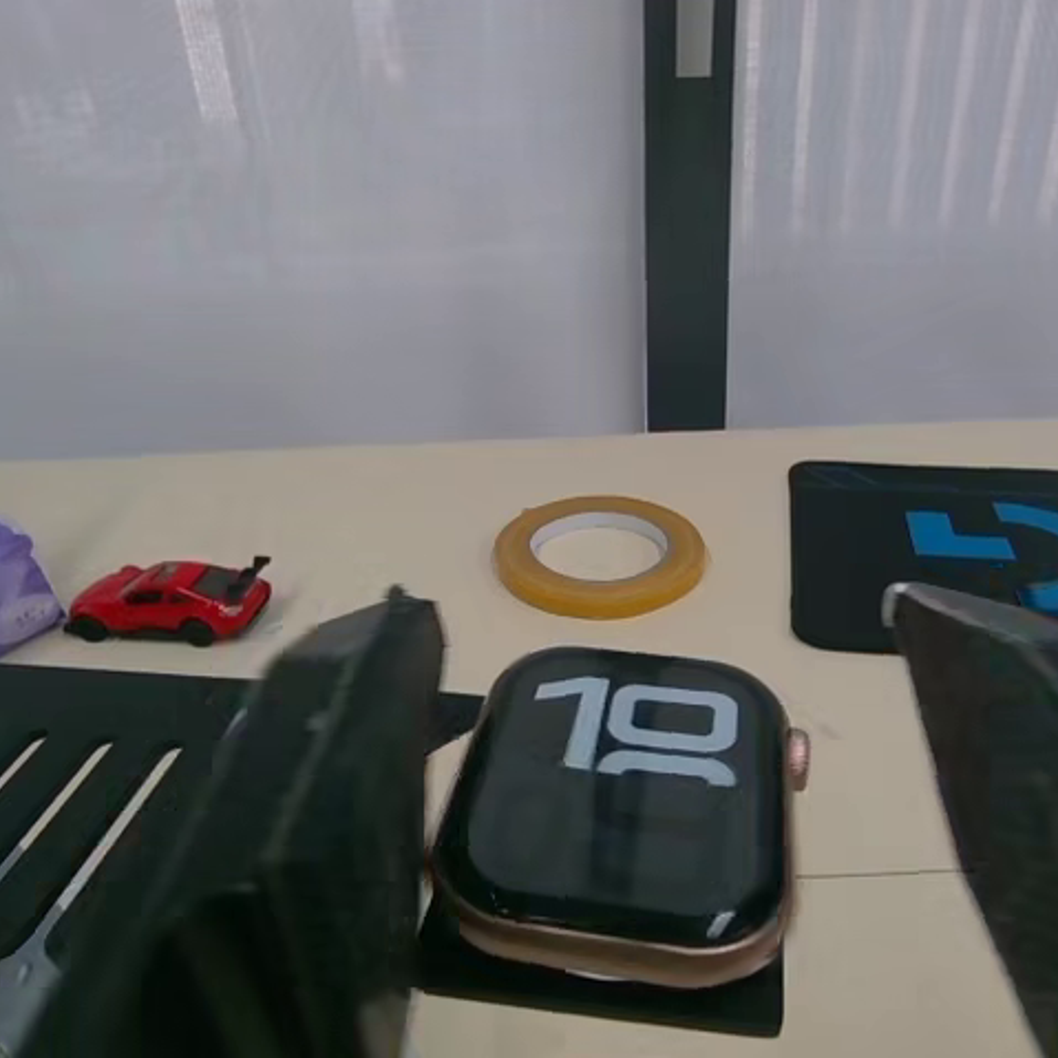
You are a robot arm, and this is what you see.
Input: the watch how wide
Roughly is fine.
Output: 4 centimetres
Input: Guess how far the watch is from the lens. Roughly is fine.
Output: 9 centimetres
